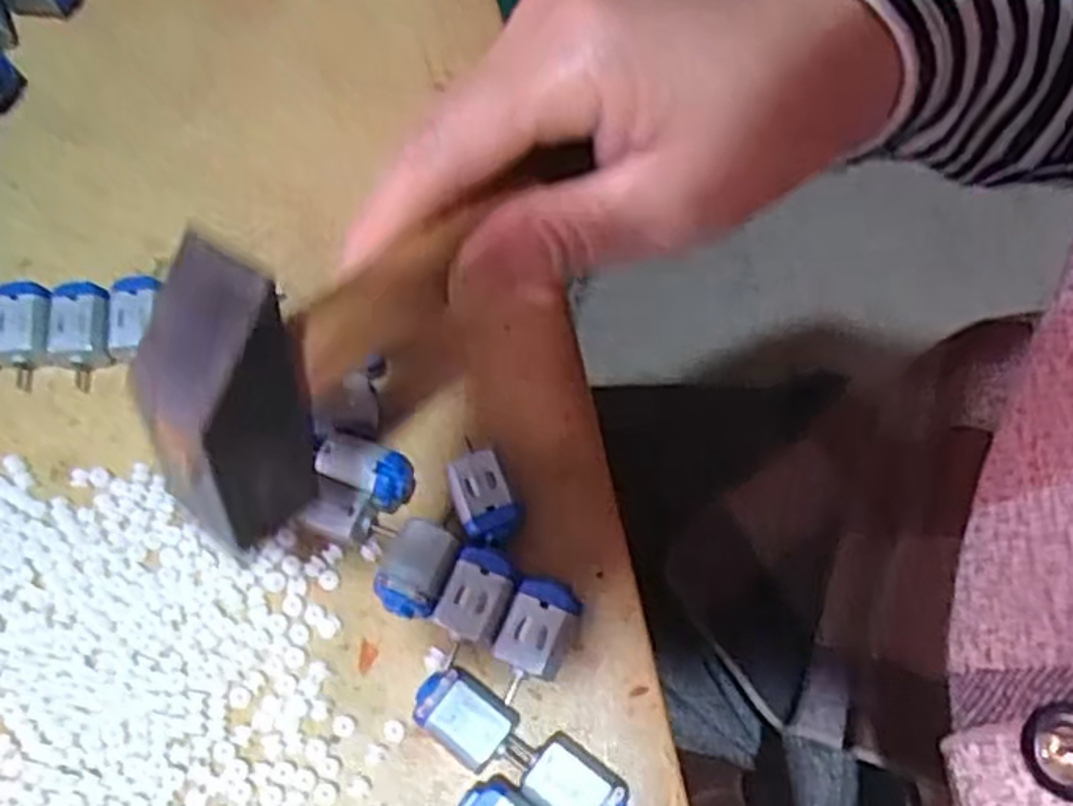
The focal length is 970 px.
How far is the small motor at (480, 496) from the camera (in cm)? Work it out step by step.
Opposite edges: (465, 452), (505, 547)
True span ≈ 3.1 cm
Apparent span = √((505 - 465)² + (547 - 452)²) = 103 px
Distance from the camera = focal length × true span / apparent span = 970 × 3.1 / 103 = 29.2 cm
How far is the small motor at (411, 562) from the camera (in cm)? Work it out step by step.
Opposite edges: (434, 522), (393, 613)
True span ≈ 3.0 cm
Apparent span = √((434 - 393)² + (613 - 522)²) = 100 px
Distance from the camera = focal length × true span / apparent span = 970 × 3.0 / 100 = 29.1 cm
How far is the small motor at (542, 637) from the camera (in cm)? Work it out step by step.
Opposite edges: (559, 582), (515, 684)
True span ≈ 3.2 cm
Apparent span = √((559 - 515)² + (684 - 582)²) = 111 px
Distance from the camera = focal length × true span / apparent span = 970 × 3.2 / 111 = 28.0 cm
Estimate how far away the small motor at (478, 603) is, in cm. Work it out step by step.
Opposite edges: (497, 550), (456, 642)
True span ≈ 2.9 cm
Apparent span = √((497 - 456)² + (642 - 550)²) = 101 px
Distance from the camera = focal length × true span / apparent span = 970 × 2.9 / 101 = 27.9 cm
